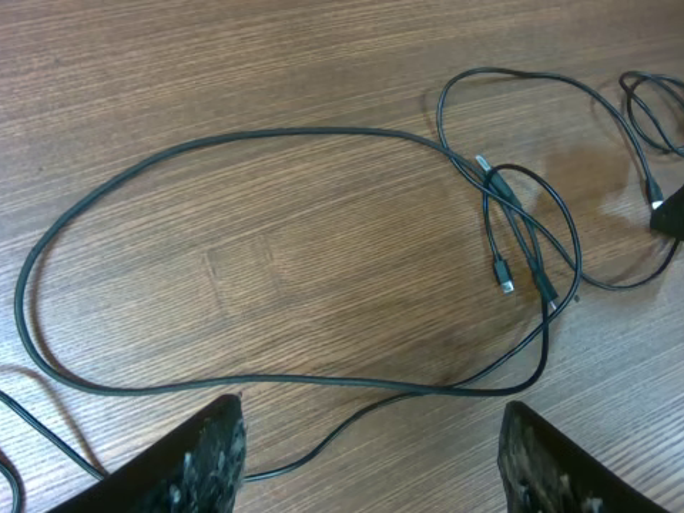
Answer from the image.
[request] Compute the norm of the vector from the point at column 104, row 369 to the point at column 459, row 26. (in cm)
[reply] 34.7 cm
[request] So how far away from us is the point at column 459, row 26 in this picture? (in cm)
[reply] 35.9 cm
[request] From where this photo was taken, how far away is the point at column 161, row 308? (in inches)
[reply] 11.1 in
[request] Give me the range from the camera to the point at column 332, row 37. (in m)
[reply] 0.335 m
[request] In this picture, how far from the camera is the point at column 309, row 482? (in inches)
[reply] 11.1 in
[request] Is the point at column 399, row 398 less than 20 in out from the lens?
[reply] yes
